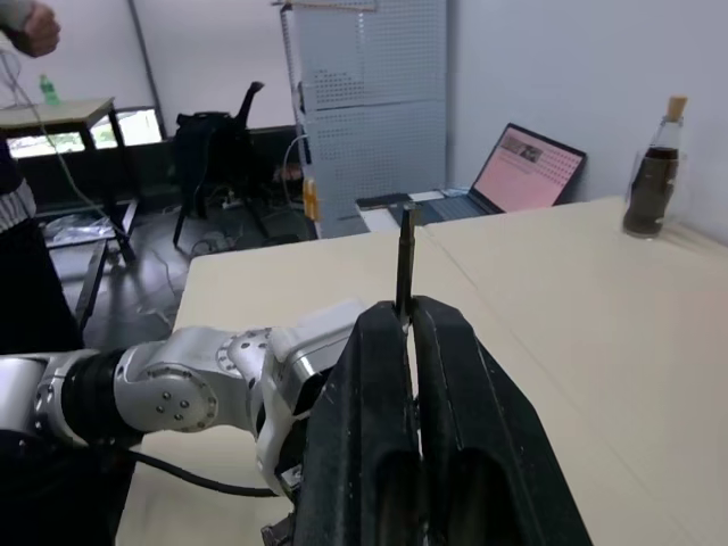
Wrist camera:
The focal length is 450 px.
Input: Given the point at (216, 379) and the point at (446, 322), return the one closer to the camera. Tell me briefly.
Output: Looks like the point at (446, 322).
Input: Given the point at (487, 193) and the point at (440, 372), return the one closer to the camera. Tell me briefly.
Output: Looks like the point at (440, 372).
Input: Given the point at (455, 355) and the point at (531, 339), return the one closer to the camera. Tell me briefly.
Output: Looks like the point at (455, 355).
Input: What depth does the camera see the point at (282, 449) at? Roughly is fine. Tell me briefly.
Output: Roughly 0.20 meters.
